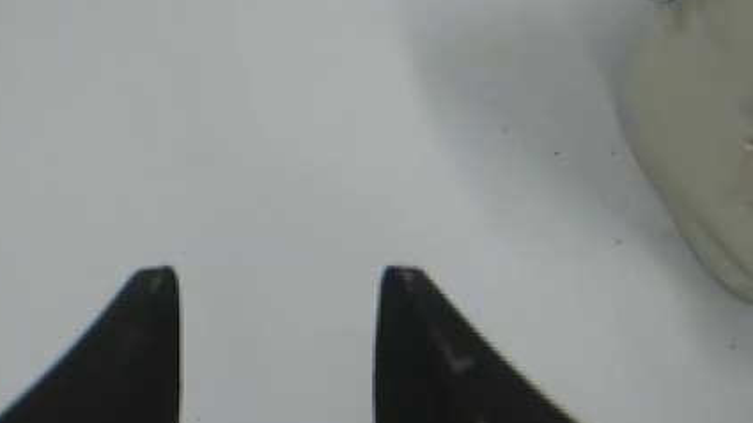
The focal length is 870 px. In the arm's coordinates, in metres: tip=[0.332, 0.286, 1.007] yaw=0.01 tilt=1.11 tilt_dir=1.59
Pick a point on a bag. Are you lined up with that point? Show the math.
Bag: pixel (723, 98)
Where the gripper would land if lowered straight down: below the picture
Offset right in the picture ≈ 0.189 m
Offset up in the picture ≈ 0.194 m
Picture right, in the arm's axes = (cos(yaw), sin(yaw)) = (cos(0.01), sin(0.01)) = (1.000, 0.010)
Picture up, in the arm's axes = (-sin(yaw), cos(yaw)) = (-0.010, 1.000)
Move = offset right × picture right + offset up × picture up = 0.189 × (1.000, 0.010) + 0.194 × (-0.010, 1.000) = (0.187, 0.196) m
New position = tip + move = (0.332, 0.286) + (0.187, 0.196) = (0.519, 0.482) m
Distance to move = √(0.187² + 0.196²) = 0.271 m
Lined up (within 0.02 m)? 0.271 ≥ 0.02, so no
